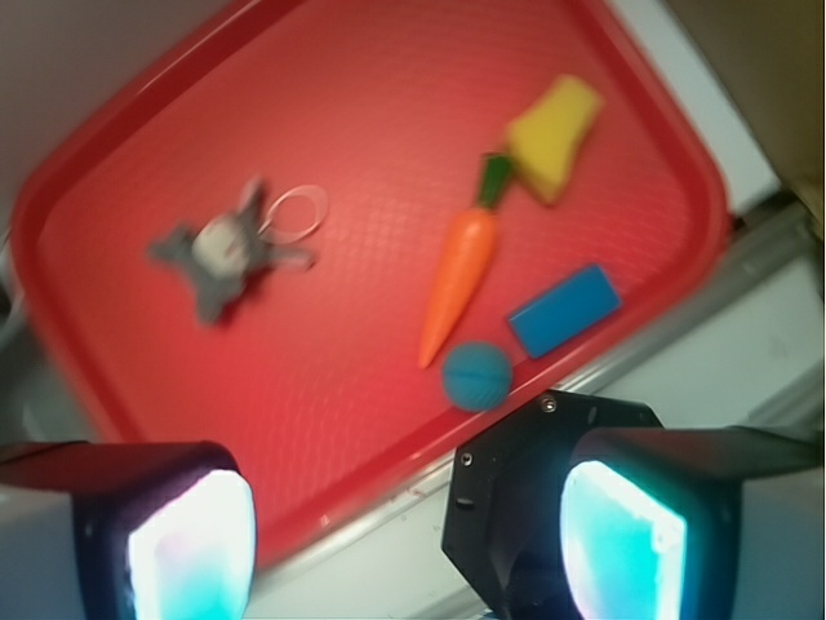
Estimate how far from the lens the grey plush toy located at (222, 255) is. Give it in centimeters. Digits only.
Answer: 24.6
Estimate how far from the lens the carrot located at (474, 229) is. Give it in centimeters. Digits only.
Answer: 24.5
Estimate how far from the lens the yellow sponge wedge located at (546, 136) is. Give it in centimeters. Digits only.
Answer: 22.6
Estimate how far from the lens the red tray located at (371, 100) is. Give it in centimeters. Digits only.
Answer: 26.5
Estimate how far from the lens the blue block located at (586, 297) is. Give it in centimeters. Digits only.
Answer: 24.7
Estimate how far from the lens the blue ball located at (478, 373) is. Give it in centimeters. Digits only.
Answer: 23.4
